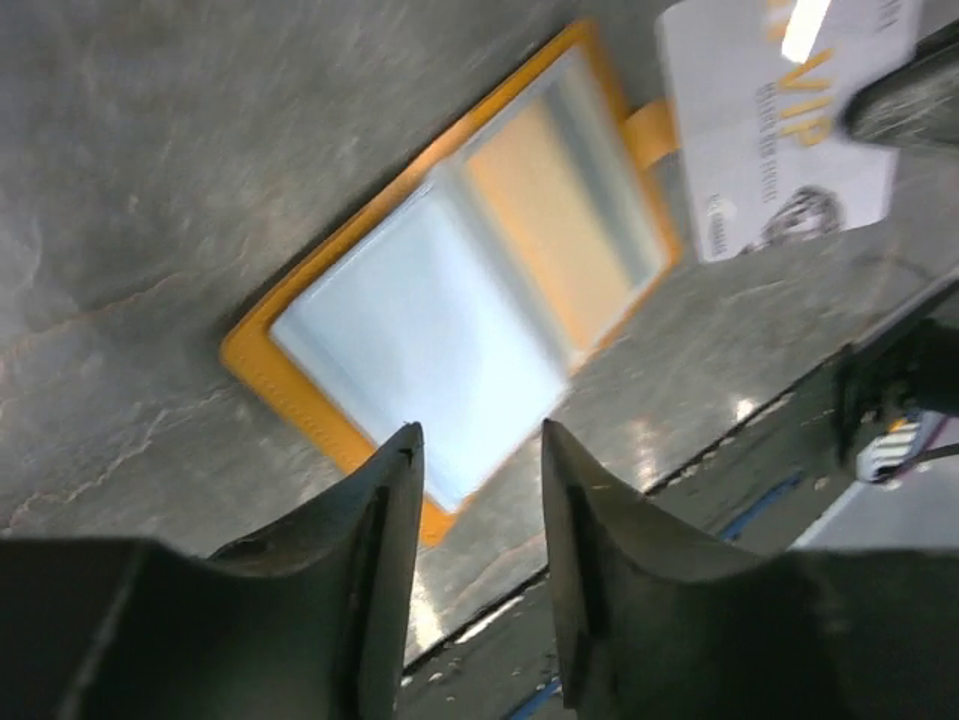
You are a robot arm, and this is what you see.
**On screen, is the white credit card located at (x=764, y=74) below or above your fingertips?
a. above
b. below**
a.

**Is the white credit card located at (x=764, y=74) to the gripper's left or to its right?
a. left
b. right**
b.

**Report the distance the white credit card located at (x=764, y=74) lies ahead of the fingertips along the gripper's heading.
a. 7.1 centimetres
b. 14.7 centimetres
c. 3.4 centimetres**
a.

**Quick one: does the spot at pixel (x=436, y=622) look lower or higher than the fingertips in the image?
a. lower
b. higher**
a.

